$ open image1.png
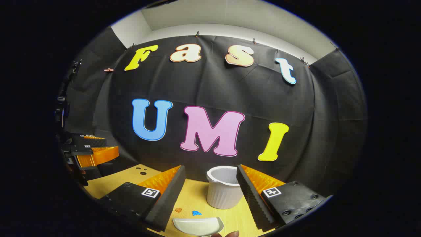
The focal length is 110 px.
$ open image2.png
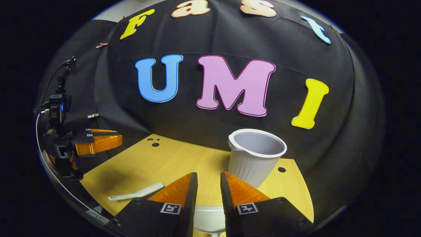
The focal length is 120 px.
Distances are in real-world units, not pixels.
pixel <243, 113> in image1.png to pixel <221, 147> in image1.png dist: 21.7cm
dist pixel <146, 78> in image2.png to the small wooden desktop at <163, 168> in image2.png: 57.2cm
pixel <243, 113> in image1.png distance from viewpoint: 48.4cm
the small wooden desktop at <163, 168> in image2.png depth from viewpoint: 52.1cm
